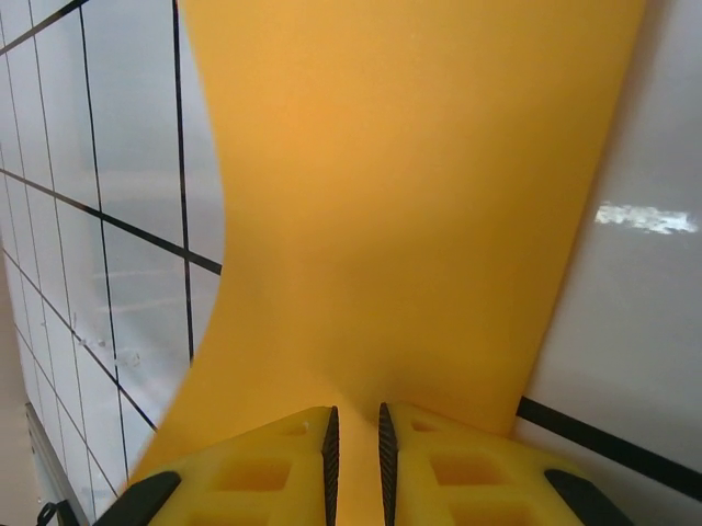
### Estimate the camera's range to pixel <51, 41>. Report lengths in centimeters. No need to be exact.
Its depth is about 24 centimeters.

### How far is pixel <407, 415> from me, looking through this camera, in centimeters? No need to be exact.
It's about 8 centimeters away.

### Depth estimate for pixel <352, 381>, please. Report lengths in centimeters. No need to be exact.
Roughly 10 centimeters.

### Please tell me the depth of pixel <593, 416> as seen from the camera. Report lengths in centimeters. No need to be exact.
Maybe 7 centimeters.

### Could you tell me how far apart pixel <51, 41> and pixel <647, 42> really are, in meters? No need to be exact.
Just about 0.30 meters.

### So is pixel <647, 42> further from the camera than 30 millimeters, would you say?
yes

